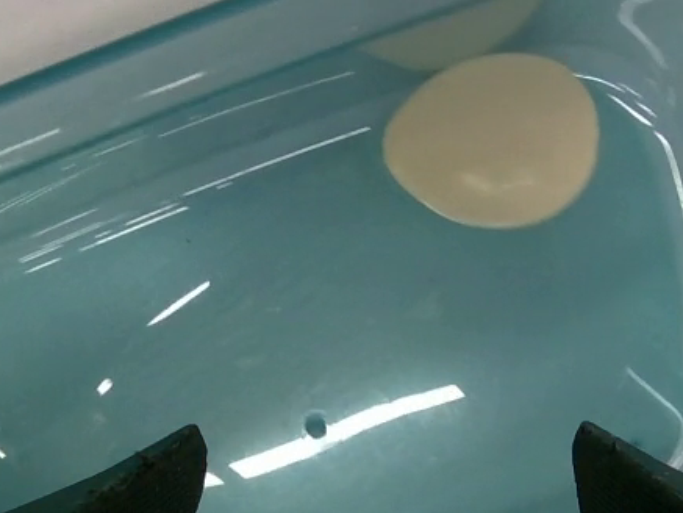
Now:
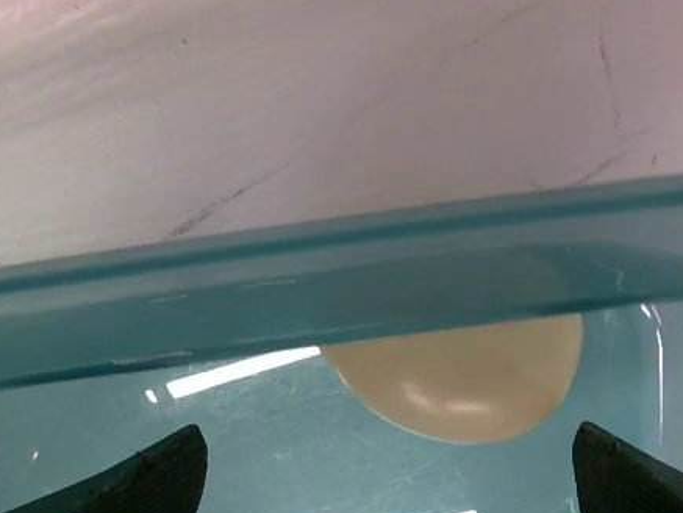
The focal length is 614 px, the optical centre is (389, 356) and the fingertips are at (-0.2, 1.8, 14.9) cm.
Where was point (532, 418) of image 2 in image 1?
[576, 182]
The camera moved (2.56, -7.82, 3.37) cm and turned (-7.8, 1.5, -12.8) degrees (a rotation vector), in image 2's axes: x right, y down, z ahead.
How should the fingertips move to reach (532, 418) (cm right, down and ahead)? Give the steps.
Same point in image 1: (576, 182)
Lens distortion: small
Without the rotation = (576, 182) rotated by (7.8, -1.5, 12.8) degrees = (611, 137)
Shift in y = 137 - 418 = -281 px
Pixels from centre = 137 - 356 = -219 px
Depth = (focal length * move down - pixels from centre * move ahead) / shift = (614 * (-7.82) - (-219) * 3.37) / (-281) = (-4801.48 - (-738.03)) / (-281) = -4063.45 / (-281) = 14.5 cm
Right of the camera = (x - centre x) * depth / focal length = (532 - 389) * 14.5 / 614 = 3.4 cm
Down from the camera = (y - centre y) * depth / focal length = (418 - 356) * 14.5 / 614 = 1.5 cm
Offset = (right, down, depth) - fingertips = (3.4, 1.5, 14.5) - (-0.2, 1.8, 14.9) = (3.6, -0.3, -0.4) cm
Is that point where the fingertips would close? maybe
